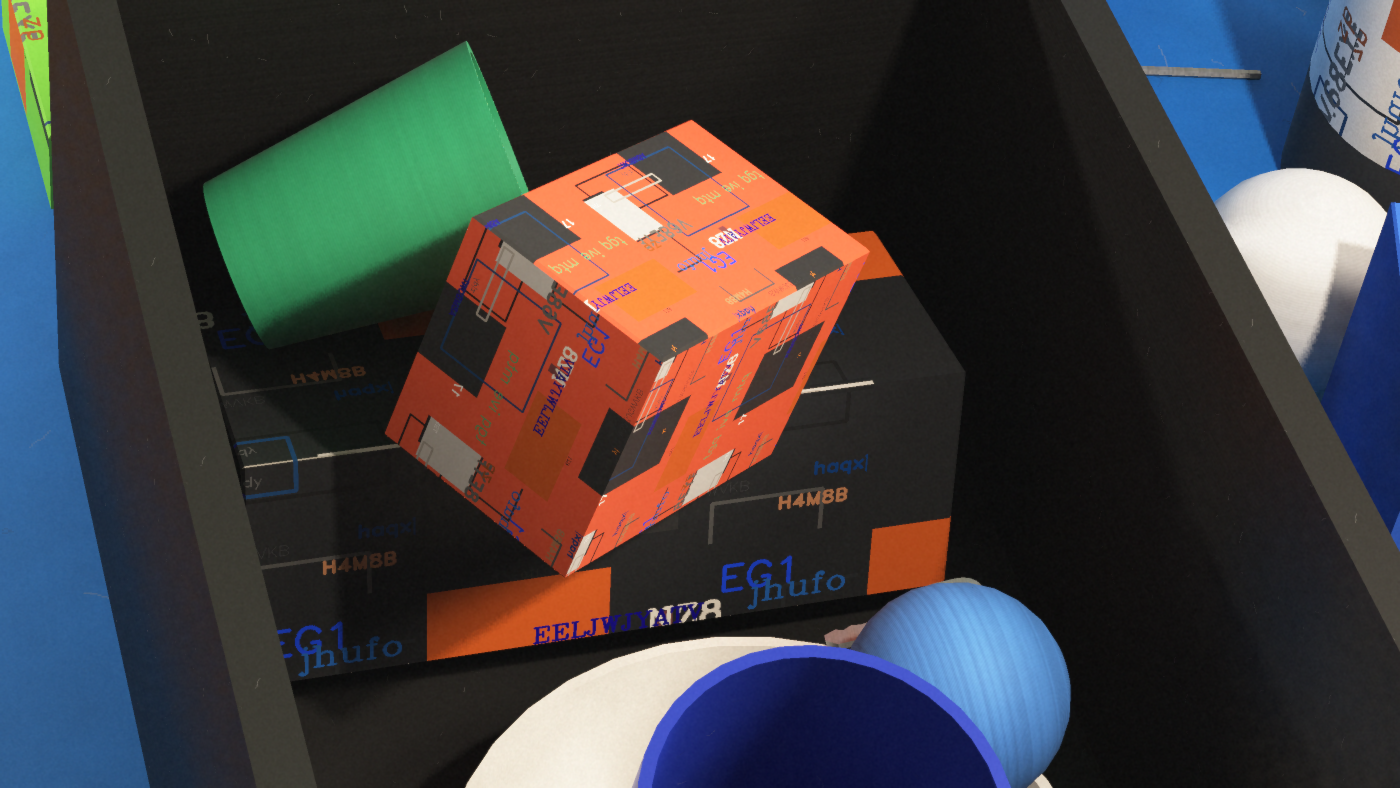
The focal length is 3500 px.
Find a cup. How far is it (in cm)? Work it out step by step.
Pixel: (364, 204)
Endpoints: (236, 290), (509, 142)
Size in the image = sqrt((509 - 236)^2 + (290 - 142)^2) = 311 px
True size ≈ 7.9 cm
Distance from the camera = focal length * true size / size in the image = 3500 * 7.9 / 311 = 88.9 cm
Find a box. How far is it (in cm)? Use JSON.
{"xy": [622, 342], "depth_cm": 80.6}
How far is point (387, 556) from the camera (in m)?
0.90
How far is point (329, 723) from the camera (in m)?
0.92
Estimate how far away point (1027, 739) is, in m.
0.84
